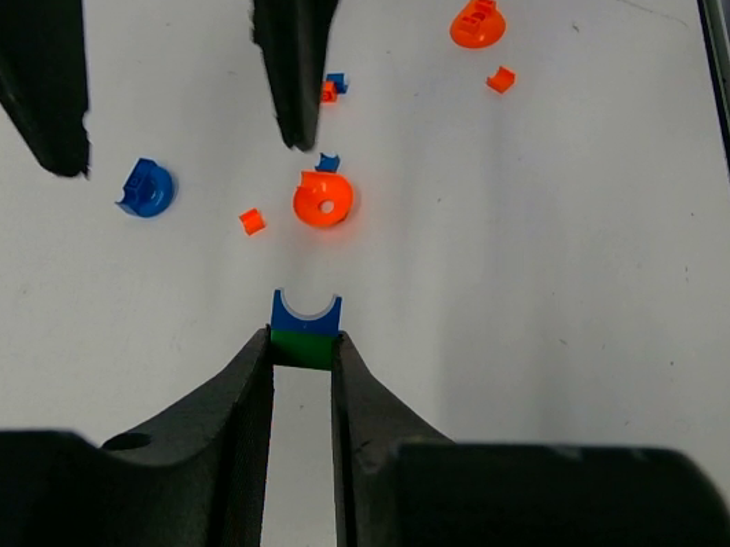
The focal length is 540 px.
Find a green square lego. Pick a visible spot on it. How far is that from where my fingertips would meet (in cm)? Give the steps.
Where the fingertips would meet: at (302, 340), depth ≈ 14.9 cm
Green square lego: at (293, 349), depth ≈ 13.0 cm
Ahead = object depth - fingertip depth = 13.0 - 14.9 = -1.9 cm
Right of the fingertips ≈ -0.1 cm
Down from the fingertips ≈ 0.0 cm
Distance = sqrt(ahead^2 + right^2 + down^2) = sqrt((-1.9)^2 + (-0.1)^2 + 0.0^2) = 1.9 cm
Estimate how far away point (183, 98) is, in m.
0.521
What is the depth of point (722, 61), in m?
0.400
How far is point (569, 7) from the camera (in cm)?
45.4
